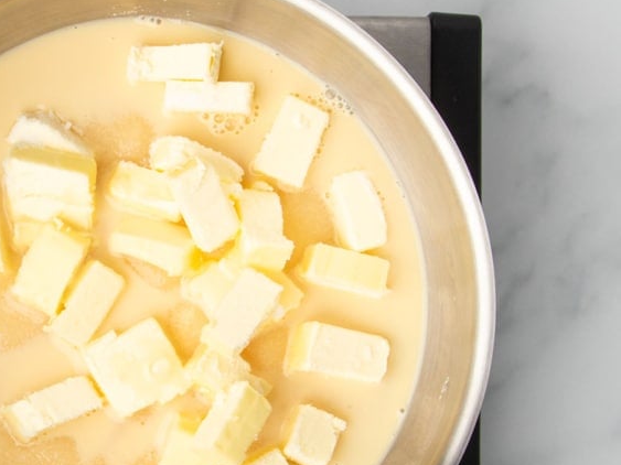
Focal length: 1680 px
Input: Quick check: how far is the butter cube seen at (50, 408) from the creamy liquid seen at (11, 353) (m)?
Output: 0.027 metres
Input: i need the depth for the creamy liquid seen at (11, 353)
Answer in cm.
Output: 63.3 centimetres
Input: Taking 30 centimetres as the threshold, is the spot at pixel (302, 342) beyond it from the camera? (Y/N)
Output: Y
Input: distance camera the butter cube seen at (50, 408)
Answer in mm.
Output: 624 millimetres
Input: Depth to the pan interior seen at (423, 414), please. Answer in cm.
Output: 64.0 centimetres
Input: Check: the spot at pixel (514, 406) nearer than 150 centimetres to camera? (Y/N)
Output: Y
